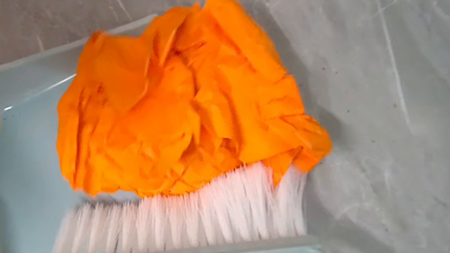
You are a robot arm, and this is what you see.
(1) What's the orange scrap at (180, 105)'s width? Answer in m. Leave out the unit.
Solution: 0.072
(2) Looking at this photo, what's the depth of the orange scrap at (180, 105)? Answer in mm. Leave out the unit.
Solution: 172
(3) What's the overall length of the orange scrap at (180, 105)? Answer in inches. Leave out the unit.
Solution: 4.2
